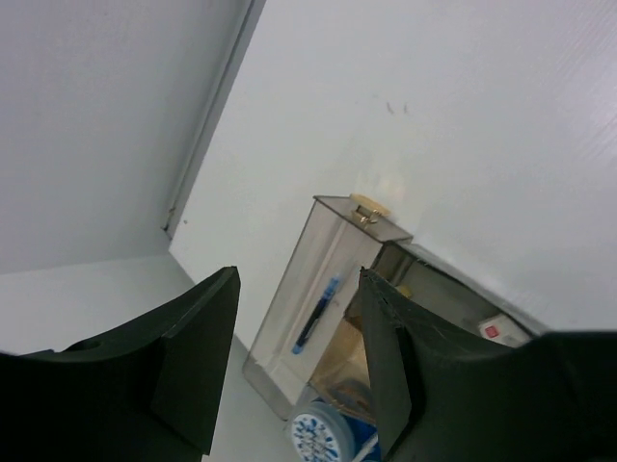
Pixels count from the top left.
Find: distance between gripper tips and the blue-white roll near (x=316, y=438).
25.8 cm
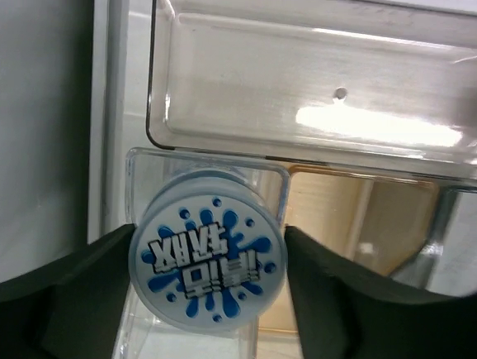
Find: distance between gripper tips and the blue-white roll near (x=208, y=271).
2.2 cm
